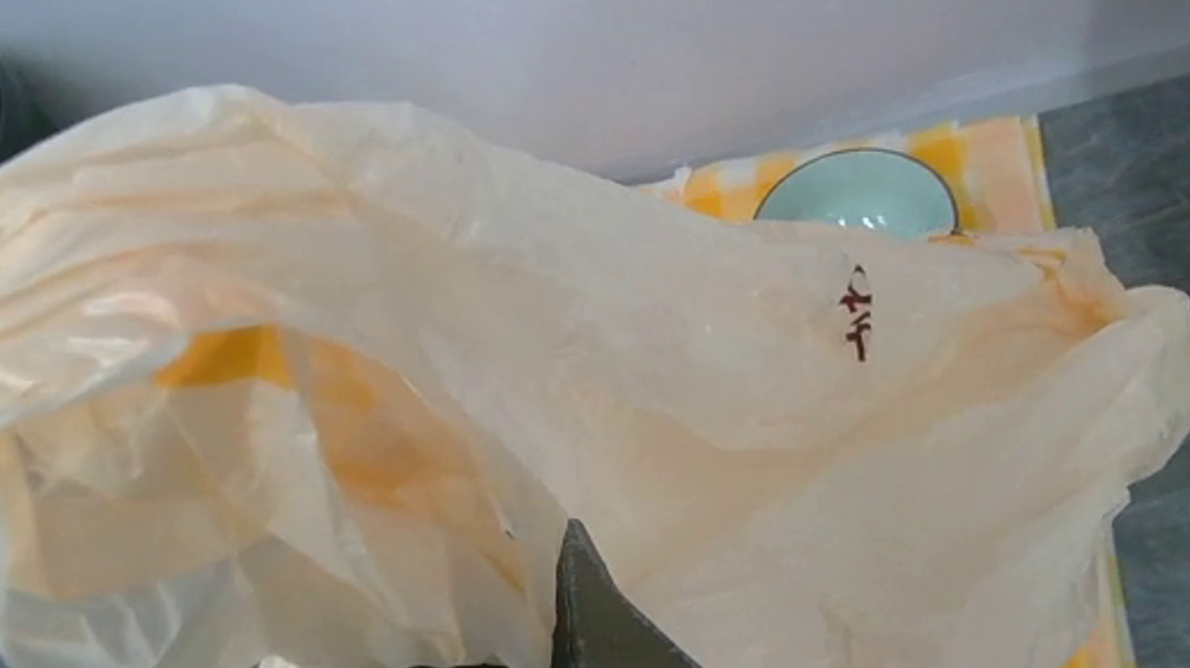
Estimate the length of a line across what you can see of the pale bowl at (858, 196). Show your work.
Physical size ≈ 9.9 cm
Opposite edges: (779, 179), (955, 200)
Size in pixels = √((955 − 779)² + (200 − 179)²) = 177 px
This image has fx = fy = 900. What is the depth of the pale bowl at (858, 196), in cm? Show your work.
Depth = focal length × physical size ÷ size in pixels = 900 × 9.9 ÷ 177 = 50.3 cm
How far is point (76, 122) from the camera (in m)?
0.606
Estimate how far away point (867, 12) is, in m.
0.527
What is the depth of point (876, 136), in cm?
58.5
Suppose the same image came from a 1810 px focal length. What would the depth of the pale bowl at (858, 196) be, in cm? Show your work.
Depth = focal length × physical size ÷ size in pixels = 1810 × 9.9 ÷ 177 = 101.2 cm
